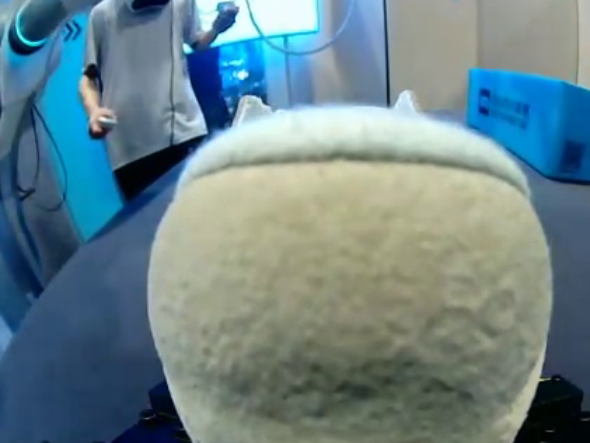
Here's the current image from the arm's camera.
Report the depth value at the surface at <247, 73>. I need it in meters. Answer: 2.066
Which is the more faraway one, the surface at <344, 132> or the surface at <367, 46>? Answer: surface at <367, 46>
what is distance between the surface at <572, 205> and the surface at <344, 132>
I need it in meters. Answer: 0.339
What distance separates the surface at <587, 83> from the camera in meters? Answer: 1.153
How far back from the lens is the surface at <572, 205> in meters? Answer: 0.219
Give me the range from the camera to the surface at <439, 72>. I need it in meters. Answer: 1.553
Say whether the surface at <360, 278> is located less than 0.02 meters from the camera that shot this. Answer yes or no. Answer: No.
